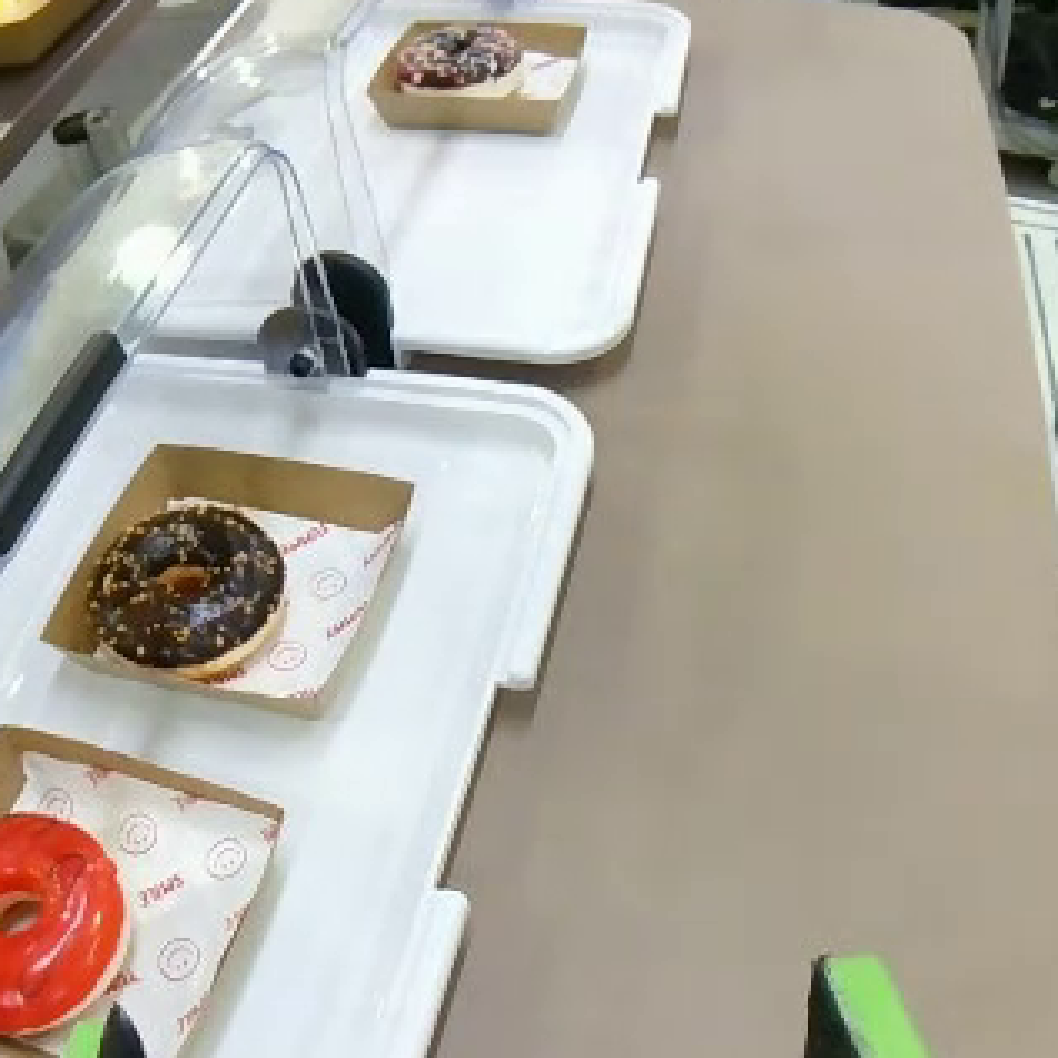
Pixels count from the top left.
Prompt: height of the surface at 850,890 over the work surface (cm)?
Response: 0.0 cm

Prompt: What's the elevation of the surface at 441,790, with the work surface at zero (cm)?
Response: 1.6 cm

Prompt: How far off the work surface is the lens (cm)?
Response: 44.5 cm

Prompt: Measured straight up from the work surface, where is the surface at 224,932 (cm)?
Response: 1.5 cm

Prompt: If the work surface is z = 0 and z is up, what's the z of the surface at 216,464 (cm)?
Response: 3.2 cm

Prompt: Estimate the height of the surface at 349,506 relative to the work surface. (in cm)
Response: 1.9 cm

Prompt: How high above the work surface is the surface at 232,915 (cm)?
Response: 1.6 cm

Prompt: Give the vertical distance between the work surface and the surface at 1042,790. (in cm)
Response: 0.0 cm

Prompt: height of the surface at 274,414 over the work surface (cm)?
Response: 2.1 cm

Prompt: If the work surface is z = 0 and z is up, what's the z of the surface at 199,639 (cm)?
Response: 3.2 cm

